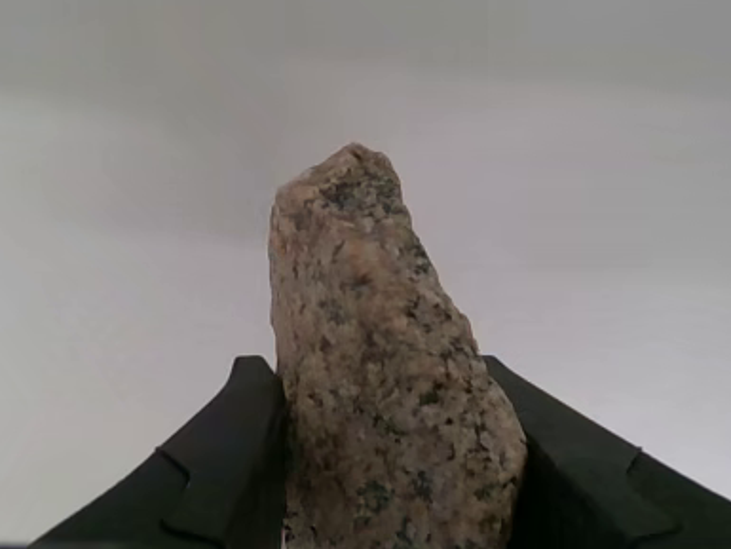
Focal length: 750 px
More than 400mm between the camera and point [720, 384]?
A: No
B: Yes
-> A
More than 50mm between the camera and point [534, 399]?
A: Yes
B: No
-> A
More than 300mm between the camera and point [259, 185]?
A: No
B: Yes
-> A
More than 90mm between the camera and point [644, 416]?
A: Yes
B: No
-> A
More than 200mm between the camera and point [188, 132]?
A: Yes
B: No
-> B
More than 200mm between the camera and point [76, 94]?
A: No
B: Yes
-> A
What's the depth of point [42, 141] in this frame?
A: 313mm
B: 81mm
C: 159mm
-> C
How far do you reckon point [188, 132] is from point [644, 416]?
A: 57mm
B: 121mm
-> B
